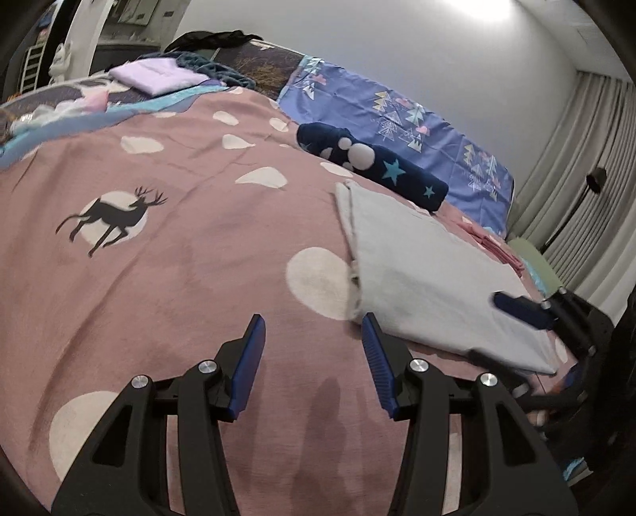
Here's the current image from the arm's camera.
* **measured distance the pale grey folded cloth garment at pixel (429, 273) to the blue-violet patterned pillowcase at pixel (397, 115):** 44.5 inches.
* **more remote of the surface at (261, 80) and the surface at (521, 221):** The surface at (521, 221).
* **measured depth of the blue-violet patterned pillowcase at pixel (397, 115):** 41.2 inches.
